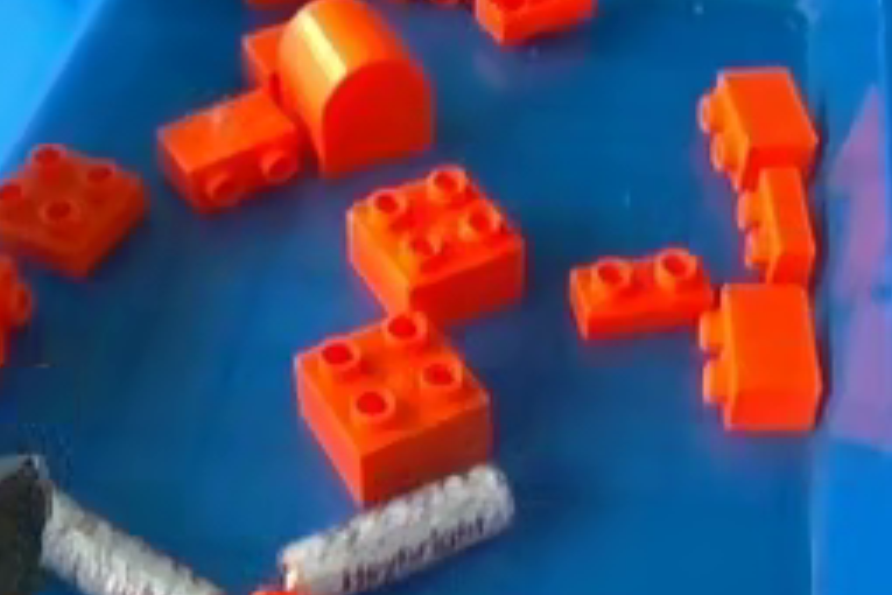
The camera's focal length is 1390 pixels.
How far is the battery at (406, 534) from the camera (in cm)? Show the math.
Physical size ≈ 4.6 cm
Edges: (286, 586), (508, 491)
Size in pixels = √((508 - 286)² + (586 - 491)²) = 241 px
Distance = focal length × physical size / size in pixels = 1390 × 4.6 / 241 = 26.5 cm
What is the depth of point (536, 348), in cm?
29.8
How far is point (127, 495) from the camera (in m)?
0.278
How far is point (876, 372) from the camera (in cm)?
24.2
